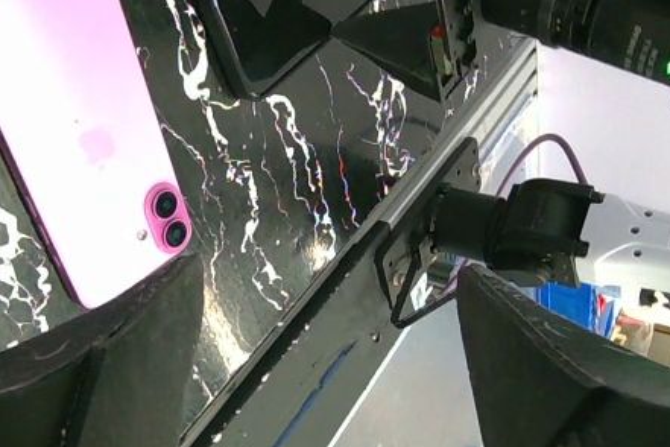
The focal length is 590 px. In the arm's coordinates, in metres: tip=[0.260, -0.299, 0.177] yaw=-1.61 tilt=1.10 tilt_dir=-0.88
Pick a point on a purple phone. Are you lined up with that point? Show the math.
Purple phone: pixel (43, 43)
Where the gripper would land if lowered vertically: (2, 188)
Offset right in the picture: about 0.018 m
Offset up in the picture: about 0.058 m
Picture right, in the arm's axes = (cos(yaw), sin(yaw)) = (cos(-1.61), sin(-1.61)) = (-0.039, -0.999)
Picture up, in the arm's axes = (-sin(yaw), cos(yaw)) = (0.999, -0.039)
Move = offset right * picture right + offset up * picture up = 0.018 * (-0.039, -0.999) + 0.058 * (0.999, -0.039) = (0.057, -0.020) m
Target = tip + move = (0.260, -0.299) + (0.057, -0.020) = (0.317, -0.319) m
Distance to move = sqrt(0.057^2 + (-0.020)^2) = 0.060 m
Lined up (within 0.02 m)? 0.060 >= 0.02, so no
